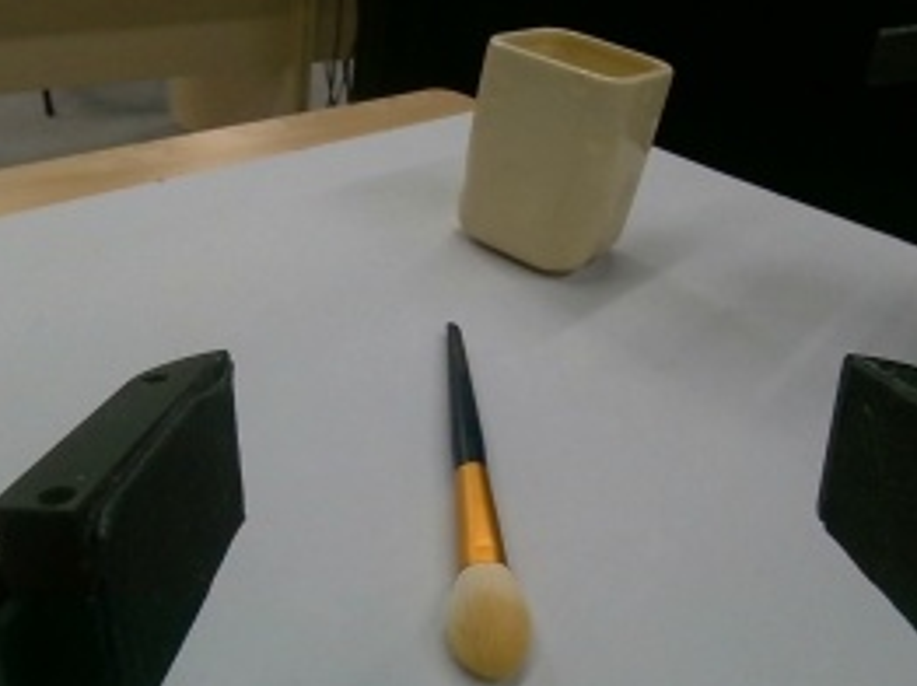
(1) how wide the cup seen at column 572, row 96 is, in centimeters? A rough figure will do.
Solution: 9 centimeters
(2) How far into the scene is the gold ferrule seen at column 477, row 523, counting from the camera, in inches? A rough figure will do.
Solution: 10 inches
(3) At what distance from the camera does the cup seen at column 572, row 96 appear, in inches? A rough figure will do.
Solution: 15 inches
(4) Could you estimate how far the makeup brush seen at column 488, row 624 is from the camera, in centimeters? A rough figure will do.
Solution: 22 centimeters
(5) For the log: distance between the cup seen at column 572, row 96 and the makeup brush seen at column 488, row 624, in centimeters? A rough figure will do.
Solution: 26 centimeters
